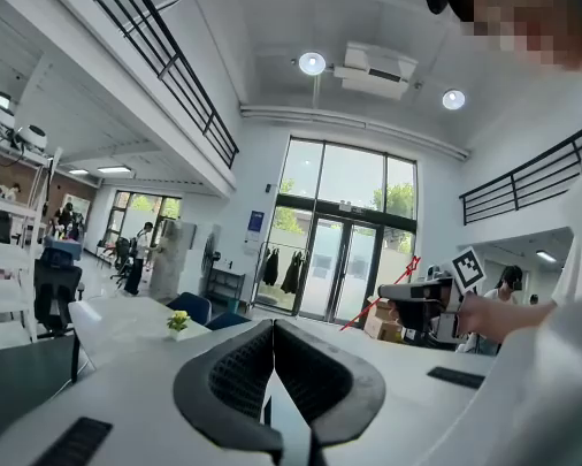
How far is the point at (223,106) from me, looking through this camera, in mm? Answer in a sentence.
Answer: The camera sees the point at (223,106) at a depth of 3504 millimetres.
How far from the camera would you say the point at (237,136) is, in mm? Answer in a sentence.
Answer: The estimated depth of the point at (237,136) from the camera is 4551 millimetres.
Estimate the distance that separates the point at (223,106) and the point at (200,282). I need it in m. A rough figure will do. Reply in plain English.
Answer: Straight-line distance, the point at (223,106) to the point at (200,282): 4.23 metres.
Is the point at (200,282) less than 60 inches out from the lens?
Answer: No.
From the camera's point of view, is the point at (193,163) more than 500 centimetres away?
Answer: No.
